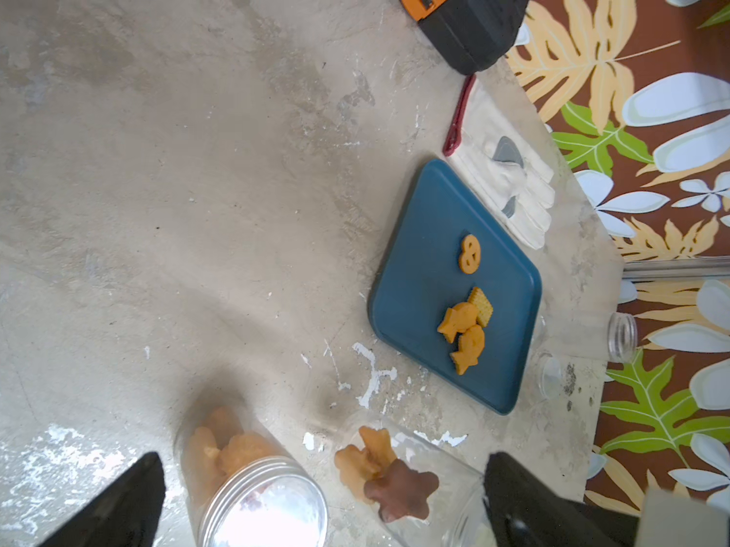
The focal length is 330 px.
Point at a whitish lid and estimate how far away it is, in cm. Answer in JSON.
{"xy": [264, 523], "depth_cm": 15.8}
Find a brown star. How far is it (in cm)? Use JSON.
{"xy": [404, 487], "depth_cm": 22.9}
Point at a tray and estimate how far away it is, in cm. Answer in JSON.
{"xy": [420, 284], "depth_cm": 38.7}
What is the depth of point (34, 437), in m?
0.206
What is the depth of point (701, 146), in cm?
51.1
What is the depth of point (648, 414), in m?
0.670
